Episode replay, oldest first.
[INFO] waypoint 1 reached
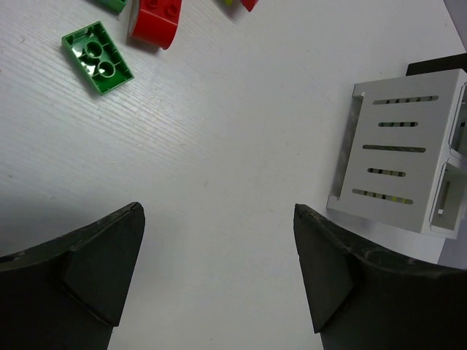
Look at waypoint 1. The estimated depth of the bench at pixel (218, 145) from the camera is 313mm.
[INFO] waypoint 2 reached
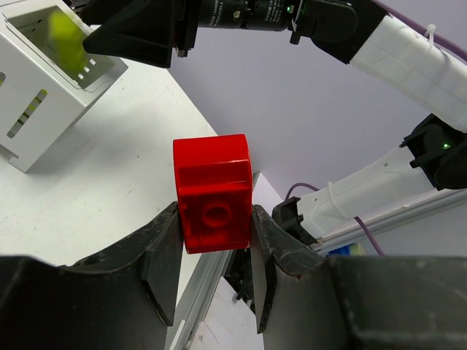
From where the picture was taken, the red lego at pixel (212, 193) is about 121mm away.
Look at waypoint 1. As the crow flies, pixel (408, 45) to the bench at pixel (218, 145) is 406mm.
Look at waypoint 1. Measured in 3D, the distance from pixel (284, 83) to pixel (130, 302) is 299mm.
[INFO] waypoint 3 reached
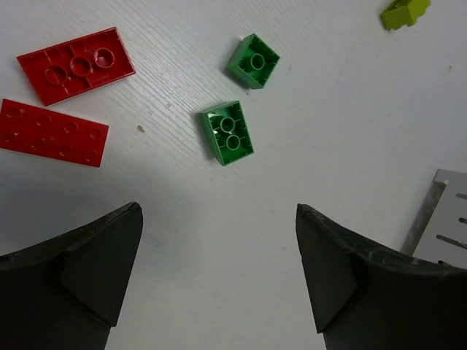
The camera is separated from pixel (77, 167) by 218mm.
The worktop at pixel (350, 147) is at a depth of 332mm.
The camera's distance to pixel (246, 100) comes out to 265mm.
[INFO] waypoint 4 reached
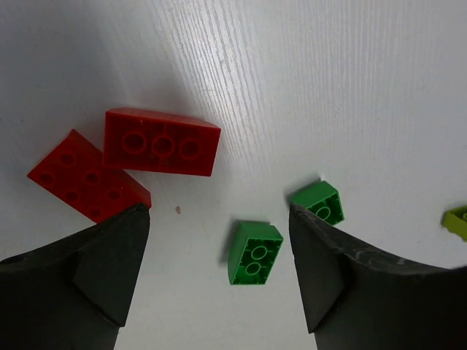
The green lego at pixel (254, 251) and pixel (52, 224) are 147mm apart.
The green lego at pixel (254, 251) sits 229mm from the camera.
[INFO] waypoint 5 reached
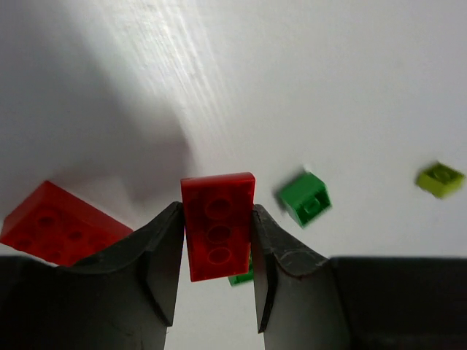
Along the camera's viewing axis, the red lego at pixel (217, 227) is 136mm out.
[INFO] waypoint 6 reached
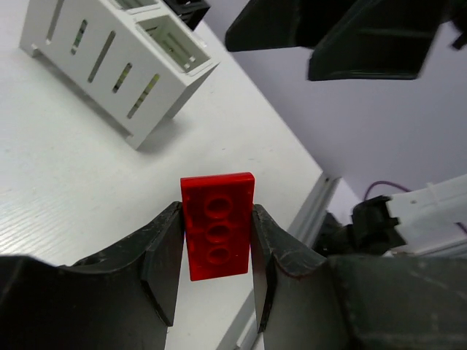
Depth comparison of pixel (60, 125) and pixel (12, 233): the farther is pixel (60, 125).
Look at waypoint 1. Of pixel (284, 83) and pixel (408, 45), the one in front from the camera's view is pixel (284, 83).
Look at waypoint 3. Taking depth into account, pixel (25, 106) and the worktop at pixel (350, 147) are 311mm apart.
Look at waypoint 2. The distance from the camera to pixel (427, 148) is 385mm.
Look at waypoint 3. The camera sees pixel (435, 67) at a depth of 366mm.
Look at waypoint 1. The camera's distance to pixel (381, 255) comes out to 79mm.
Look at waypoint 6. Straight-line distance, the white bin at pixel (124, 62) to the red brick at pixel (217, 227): 263mm.
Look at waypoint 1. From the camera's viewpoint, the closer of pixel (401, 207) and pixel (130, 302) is pixel (130, 302).
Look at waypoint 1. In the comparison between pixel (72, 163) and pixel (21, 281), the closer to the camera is pixel (21, 281).
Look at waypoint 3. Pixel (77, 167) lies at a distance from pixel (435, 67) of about 432mm.
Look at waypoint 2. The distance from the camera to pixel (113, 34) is 259mm.
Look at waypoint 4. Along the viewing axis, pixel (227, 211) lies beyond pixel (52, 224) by 34mm.
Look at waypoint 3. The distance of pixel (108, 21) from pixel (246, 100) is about 126mm.
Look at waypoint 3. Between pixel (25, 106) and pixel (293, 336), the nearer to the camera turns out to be pixel (25, 106).
